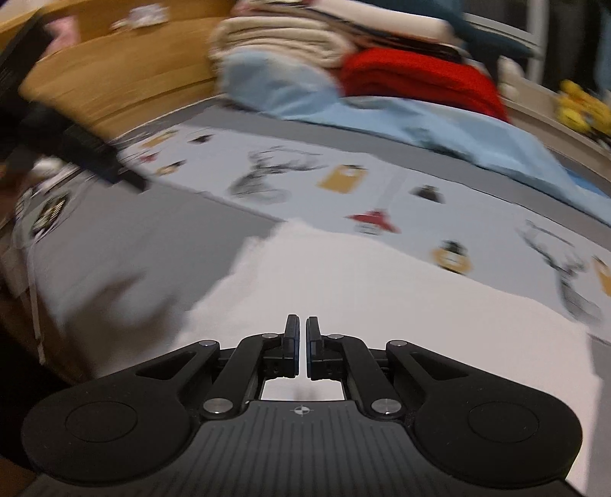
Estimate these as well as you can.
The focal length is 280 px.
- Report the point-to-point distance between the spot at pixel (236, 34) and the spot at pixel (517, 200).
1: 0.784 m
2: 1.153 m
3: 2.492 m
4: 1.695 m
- 2: 1.153 m
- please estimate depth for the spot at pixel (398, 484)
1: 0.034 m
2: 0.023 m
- 1: 0.034 m
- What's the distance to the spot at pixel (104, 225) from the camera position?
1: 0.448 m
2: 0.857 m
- 1: 0.448 m
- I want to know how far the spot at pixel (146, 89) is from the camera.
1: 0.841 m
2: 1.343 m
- 1: 0.841 m
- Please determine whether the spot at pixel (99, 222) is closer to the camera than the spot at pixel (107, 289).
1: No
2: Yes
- 1: No
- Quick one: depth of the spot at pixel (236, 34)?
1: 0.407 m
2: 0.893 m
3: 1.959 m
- 2: 0.893 m
